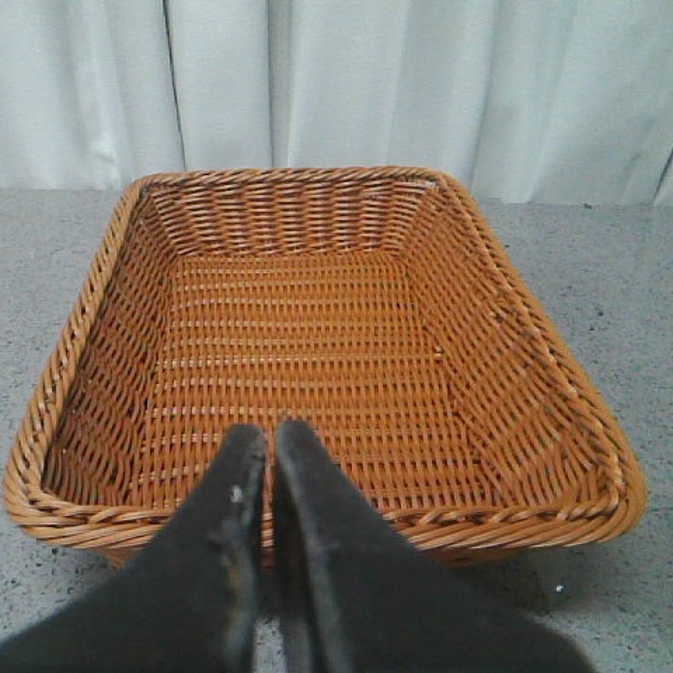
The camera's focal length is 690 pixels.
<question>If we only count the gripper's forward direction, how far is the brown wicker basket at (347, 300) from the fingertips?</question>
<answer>The brown wicker basket at (347, 300): 33.9cm.</answer>
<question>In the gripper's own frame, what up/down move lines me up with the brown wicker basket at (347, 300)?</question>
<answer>It's 8.6cm down in the gripper's frame.</answer>
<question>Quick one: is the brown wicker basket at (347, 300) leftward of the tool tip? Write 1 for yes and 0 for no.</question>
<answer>0</answer>
